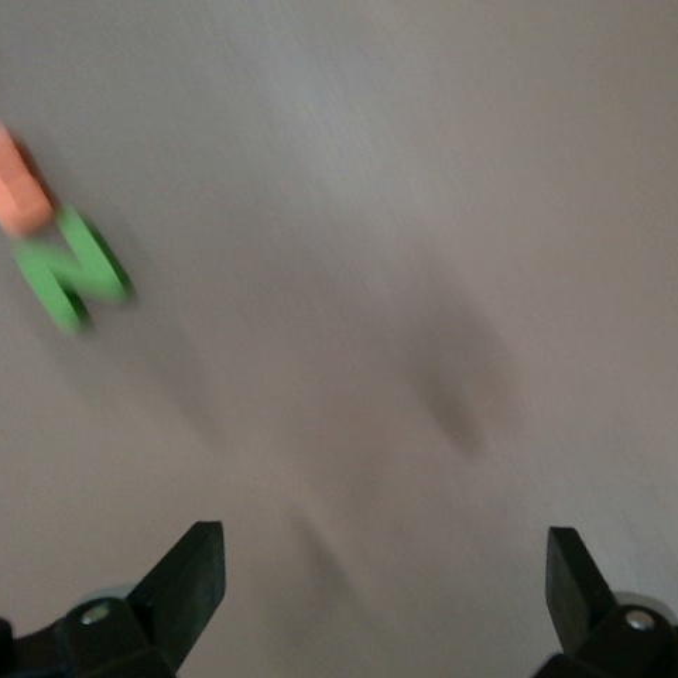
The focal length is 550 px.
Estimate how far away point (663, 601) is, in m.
0.208
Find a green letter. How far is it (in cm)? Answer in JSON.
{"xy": [60, 276], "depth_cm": 19.8}
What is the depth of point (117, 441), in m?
0.208
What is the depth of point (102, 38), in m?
0.199
